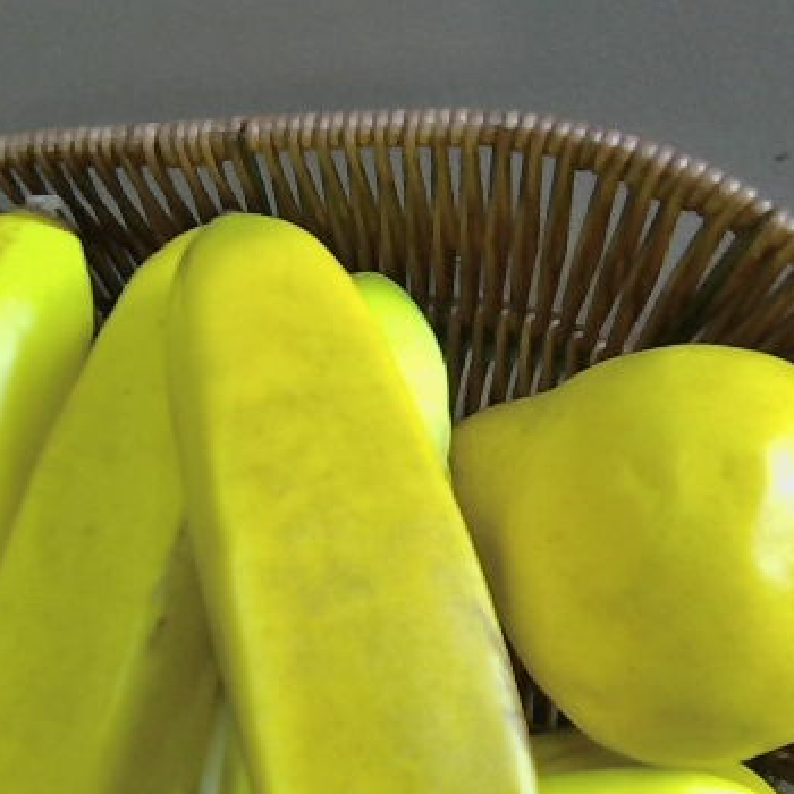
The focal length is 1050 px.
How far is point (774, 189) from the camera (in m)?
0.235
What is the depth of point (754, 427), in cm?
17.3
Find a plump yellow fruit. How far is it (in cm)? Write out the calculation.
Location: (679, 509)
Endpoints: (626, 356), (764, 750)
Span in the image = sqrt((764 - 626)^2 + (750 - 356)^2) = 417 px
Actual span: about 7.3 cm
Distance from the camera = focal length * actual span / span in the image = 1050 * 7.3 / 417 = 18.4 cm
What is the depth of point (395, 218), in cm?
23.1
